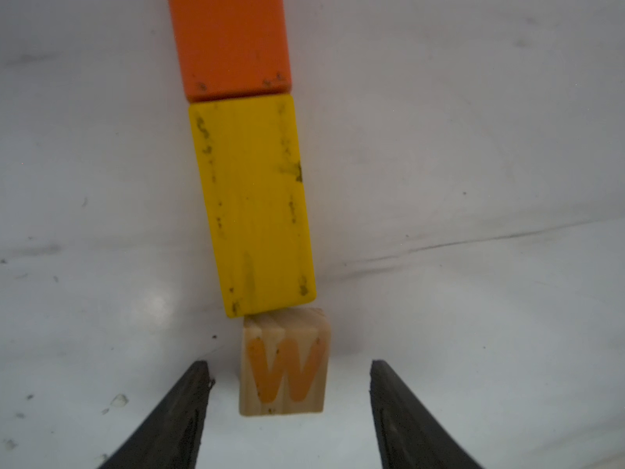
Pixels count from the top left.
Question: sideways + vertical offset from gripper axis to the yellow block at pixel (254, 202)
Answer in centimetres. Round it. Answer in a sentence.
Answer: The in-plane displacement from the gripper axis to the yellow block at pixel (254, 202) amounts to 1 centimetre to the left and 6 centimetres up.

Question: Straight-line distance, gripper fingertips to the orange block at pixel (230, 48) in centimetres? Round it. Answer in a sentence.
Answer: The fingertips are 10 centimetres from the orange block at pixel (230, 48).

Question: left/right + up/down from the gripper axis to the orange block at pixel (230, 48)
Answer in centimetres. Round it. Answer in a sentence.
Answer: To line the gripper up with the orange block at pixel (230, 48) in its own frame, it should move 2 centimetres left and 10 centimetres up.

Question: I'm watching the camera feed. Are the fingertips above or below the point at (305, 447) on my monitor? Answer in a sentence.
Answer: In the picture, the fingertips are above the point at (305, 447).

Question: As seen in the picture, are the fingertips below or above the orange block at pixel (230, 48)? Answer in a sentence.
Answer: The fingertips appear below the orange block at pixel (230, 48) in the picture.

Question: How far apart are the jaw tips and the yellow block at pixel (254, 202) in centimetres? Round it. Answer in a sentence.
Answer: I'd put it at 6 centimetres.

